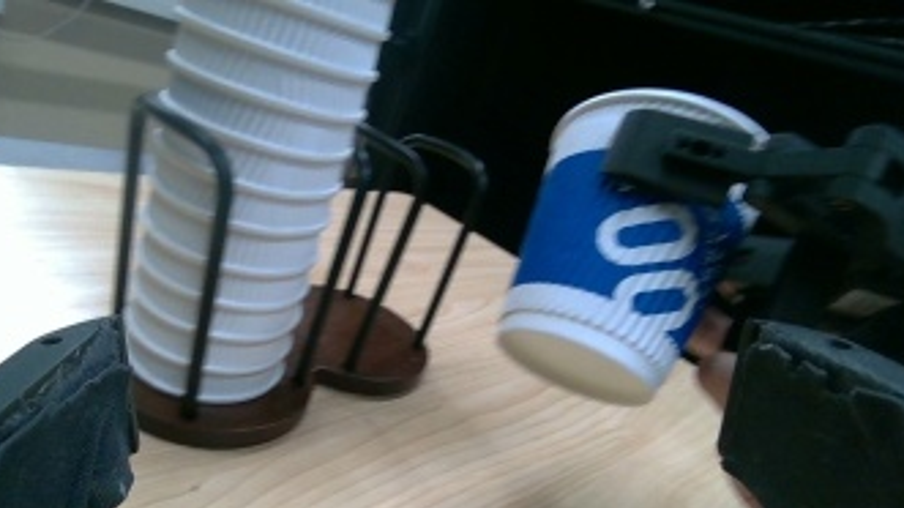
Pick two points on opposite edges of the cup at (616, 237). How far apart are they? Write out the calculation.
Real size: about 6.3 cm
Edge pixels: (533, 214), (722, 268)
Size in the image = sqrt((722 - 533)^2 + (268 - 214)^2) = 197 px
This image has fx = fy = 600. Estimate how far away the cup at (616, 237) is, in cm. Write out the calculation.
Distance from the camera = focal length * real size / size in the image = 600 * 6.3 / 197 = 19.2 cm
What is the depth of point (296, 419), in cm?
28.4
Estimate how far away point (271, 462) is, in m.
0.262
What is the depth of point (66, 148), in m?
1.466
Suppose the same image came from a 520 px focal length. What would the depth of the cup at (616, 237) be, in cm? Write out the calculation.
Distance from the camera = focal length * real size / size in the image = 520 * 6.3 / 197 = 16.6 cm
